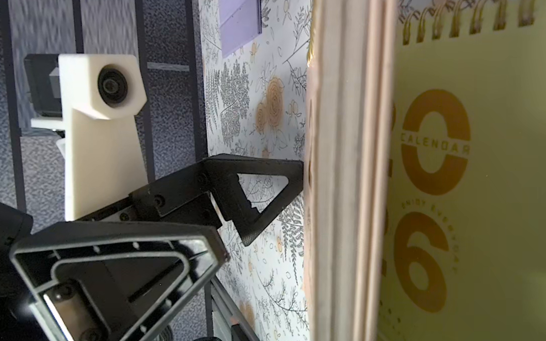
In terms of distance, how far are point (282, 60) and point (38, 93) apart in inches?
6.27

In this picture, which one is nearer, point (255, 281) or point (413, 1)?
point (413, 1)

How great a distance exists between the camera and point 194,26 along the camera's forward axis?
0.70m

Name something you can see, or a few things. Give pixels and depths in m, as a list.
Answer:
- yellow-green calendar [526,205]: 0.087 m

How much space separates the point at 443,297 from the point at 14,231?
24.3cm

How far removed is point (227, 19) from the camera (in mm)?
425

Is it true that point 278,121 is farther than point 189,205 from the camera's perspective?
Yes

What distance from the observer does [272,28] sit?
0.982 feet

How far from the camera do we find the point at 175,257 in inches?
5.89

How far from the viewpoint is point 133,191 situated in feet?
0.73

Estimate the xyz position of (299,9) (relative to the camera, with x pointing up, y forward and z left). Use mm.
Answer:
(110, 246, -22)

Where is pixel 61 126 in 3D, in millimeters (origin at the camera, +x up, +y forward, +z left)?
(22, 202, 108)

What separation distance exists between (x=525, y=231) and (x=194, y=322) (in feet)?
2.35

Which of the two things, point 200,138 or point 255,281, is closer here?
point 255,281

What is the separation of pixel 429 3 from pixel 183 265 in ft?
0.47

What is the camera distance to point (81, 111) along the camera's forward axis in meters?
0.20

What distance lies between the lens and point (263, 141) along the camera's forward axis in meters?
0.34

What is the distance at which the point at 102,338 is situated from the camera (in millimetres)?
159
